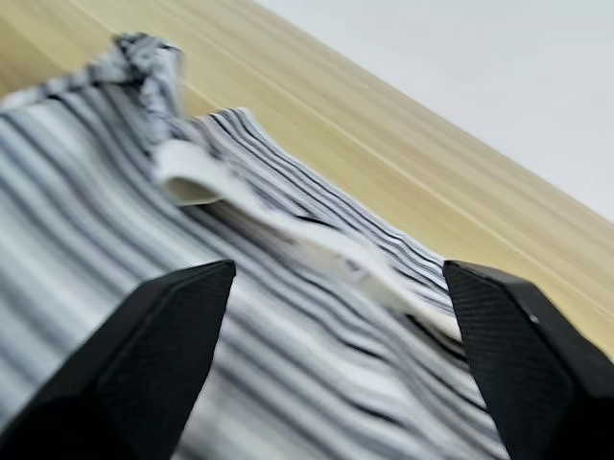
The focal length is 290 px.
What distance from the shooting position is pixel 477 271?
0.080m

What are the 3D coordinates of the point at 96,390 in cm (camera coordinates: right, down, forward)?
(-3.4, 2.3, 4.7)

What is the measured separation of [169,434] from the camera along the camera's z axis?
0.218 feet

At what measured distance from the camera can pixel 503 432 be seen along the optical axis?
0.222ft

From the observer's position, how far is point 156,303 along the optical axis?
0.201 ft

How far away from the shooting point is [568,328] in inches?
2.28

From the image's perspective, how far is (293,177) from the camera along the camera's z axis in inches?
8.18

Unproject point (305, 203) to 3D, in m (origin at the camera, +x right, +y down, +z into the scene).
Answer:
(-0.002, -0.028, 0.193)

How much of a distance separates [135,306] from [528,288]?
0.087 meters

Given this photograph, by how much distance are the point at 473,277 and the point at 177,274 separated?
0.260ft

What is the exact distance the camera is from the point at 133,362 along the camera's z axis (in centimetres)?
5.4

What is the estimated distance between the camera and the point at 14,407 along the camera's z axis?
95mm

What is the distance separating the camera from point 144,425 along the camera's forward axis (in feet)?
0.189

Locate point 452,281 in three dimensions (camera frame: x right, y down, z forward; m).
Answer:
(0.046, 0.011, 0.094)

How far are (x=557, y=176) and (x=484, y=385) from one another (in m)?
0.526

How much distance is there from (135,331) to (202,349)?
28mm
